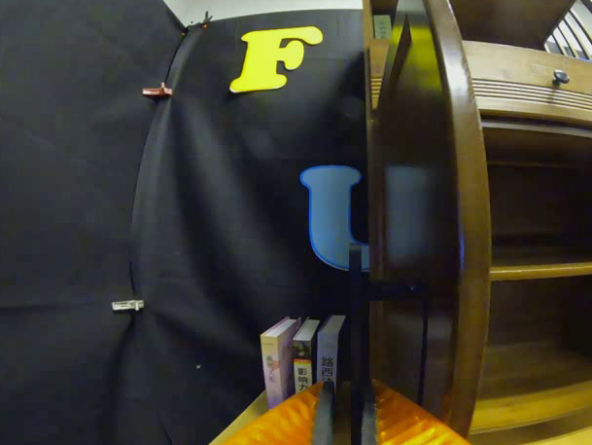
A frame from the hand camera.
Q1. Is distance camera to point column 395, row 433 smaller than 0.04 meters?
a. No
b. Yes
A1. a.

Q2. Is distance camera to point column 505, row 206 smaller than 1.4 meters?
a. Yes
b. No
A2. a.

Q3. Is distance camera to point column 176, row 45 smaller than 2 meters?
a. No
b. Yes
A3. b.

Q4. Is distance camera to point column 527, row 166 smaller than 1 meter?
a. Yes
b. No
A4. a.

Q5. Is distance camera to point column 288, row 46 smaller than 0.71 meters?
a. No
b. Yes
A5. a.

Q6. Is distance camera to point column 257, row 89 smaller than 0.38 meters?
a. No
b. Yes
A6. a.

